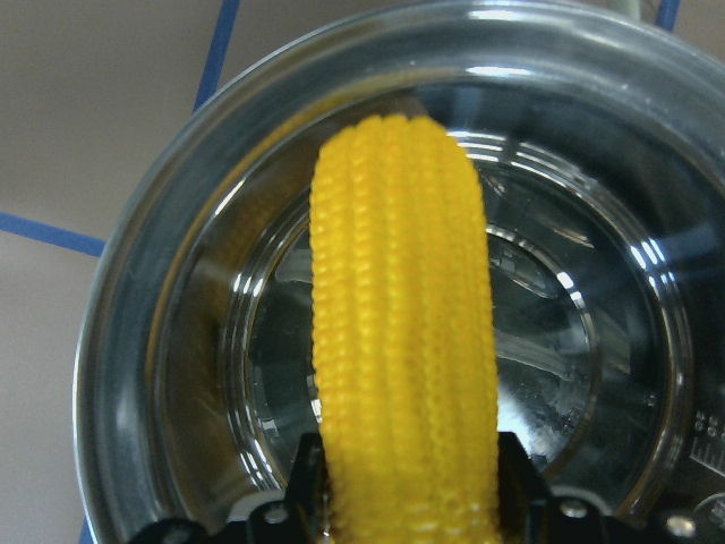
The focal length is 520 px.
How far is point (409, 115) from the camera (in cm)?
18.3
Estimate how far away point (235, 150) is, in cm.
16.8
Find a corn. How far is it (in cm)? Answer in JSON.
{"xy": [403, 357], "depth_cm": 13.6}
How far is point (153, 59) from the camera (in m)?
0.301
